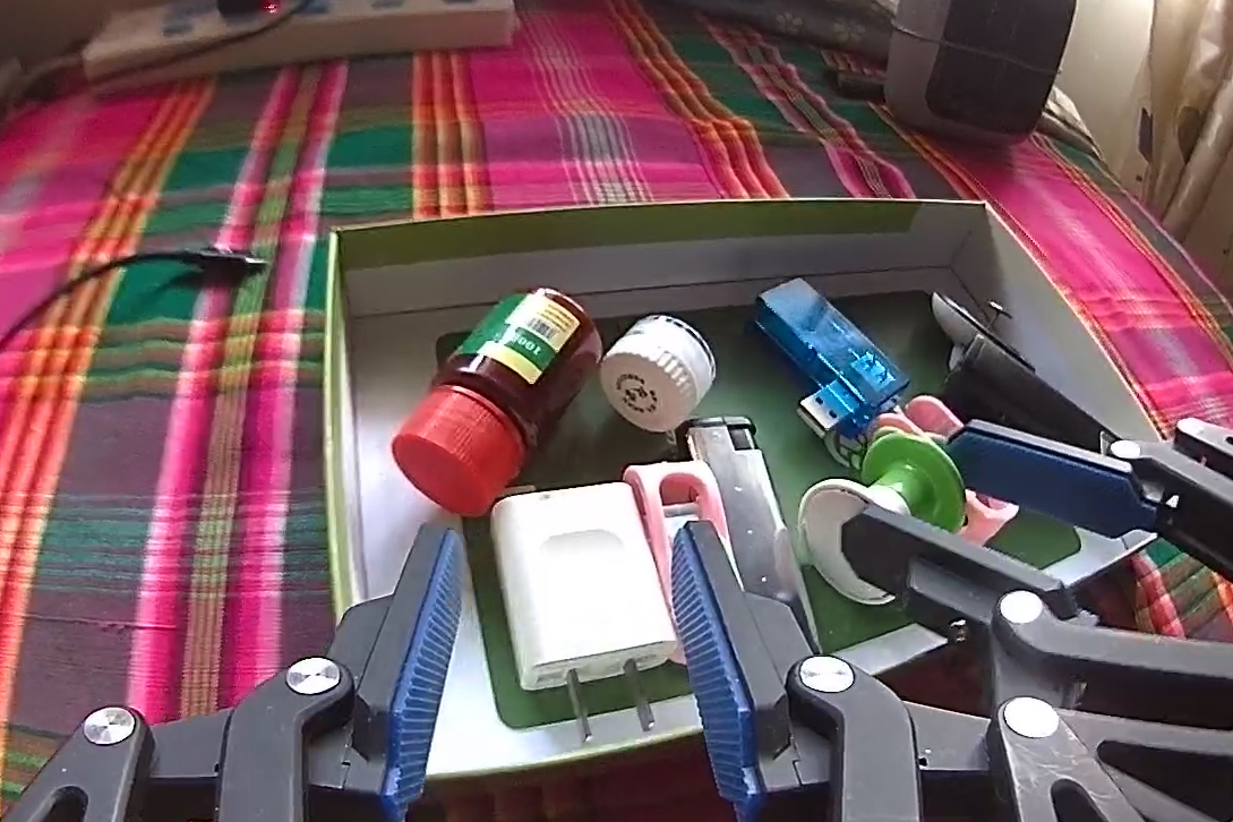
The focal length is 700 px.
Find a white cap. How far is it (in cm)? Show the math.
Pixel: (660, 366)
Edges: (619, 412), (698, 333)
Span in the image = √((698 - 619)² + (412 - 333)²) = 112 px
Real span ≈ 3.0 cm
Distance from the camera = focal length × real span / span in the image = 700 × 3.0 / 112 = 18.8 cm
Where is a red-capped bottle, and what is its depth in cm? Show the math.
Pixel: (508, 382)
Edges: (425, 494), (569, 298)
Span in the image = √((569 - 425)² + (494 - 298)²) = 243 px
Real span ≈ 6.1 cm
Distance from the camera = focal length × real span / span in the image = 700 × 6.1 / 243 = 17.6 cm
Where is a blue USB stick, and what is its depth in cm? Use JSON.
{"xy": [848, 371], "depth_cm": 19.4}
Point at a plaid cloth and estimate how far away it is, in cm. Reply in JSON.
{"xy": [112, 530], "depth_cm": 15.5}
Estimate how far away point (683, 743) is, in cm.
11.1
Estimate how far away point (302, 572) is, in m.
0.156
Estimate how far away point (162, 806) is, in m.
0.060
